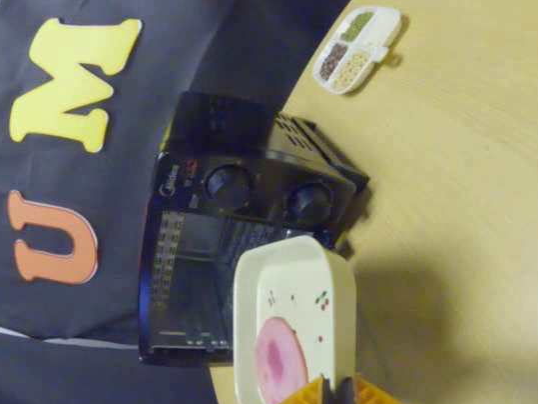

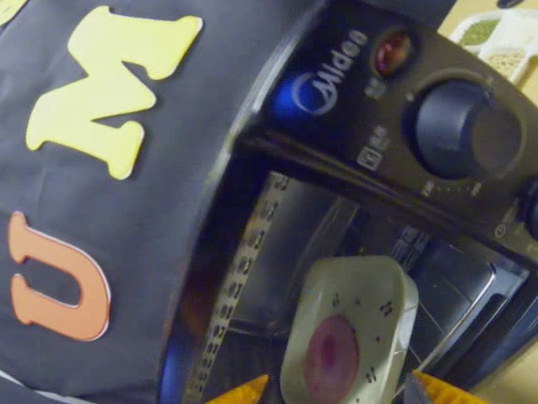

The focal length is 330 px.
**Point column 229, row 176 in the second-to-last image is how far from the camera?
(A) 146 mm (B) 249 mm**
B

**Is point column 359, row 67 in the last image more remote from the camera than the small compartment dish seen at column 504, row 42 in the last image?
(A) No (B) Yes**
A

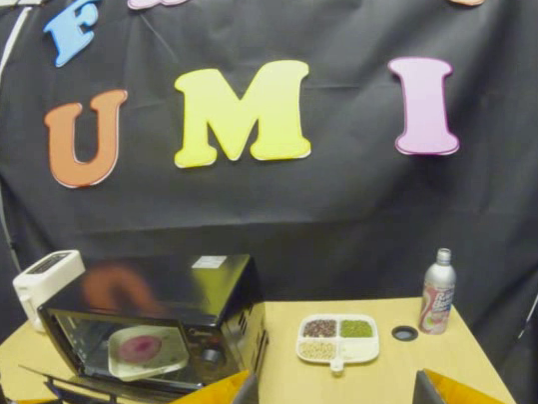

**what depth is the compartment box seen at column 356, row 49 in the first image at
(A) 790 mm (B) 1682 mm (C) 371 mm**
C

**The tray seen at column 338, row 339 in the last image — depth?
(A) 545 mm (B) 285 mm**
A

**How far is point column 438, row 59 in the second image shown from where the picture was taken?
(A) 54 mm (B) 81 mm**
B

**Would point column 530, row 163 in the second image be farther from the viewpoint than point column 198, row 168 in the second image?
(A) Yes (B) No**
B

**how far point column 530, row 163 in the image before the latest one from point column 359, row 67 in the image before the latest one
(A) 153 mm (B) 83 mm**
B

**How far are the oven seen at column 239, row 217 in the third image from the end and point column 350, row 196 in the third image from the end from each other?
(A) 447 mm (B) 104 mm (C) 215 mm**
B

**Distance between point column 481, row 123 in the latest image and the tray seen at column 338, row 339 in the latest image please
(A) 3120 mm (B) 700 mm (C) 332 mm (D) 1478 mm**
B

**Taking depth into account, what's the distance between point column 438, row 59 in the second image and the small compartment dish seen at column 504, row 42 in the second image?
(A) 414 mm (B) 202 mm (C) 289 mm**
C

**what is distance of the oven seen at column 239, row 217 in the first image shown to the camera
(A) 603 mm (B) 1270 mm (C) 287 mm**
C

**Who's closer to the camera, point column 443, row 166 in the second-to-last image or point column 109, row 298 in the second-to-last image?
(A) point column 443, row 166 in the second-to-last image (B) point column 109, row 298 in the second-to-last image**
A

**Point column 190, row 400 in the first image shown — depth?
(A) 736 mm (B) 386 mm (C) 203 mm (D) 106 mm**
A

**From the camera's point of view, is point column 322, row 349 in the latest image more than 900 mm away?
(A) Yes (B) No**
B

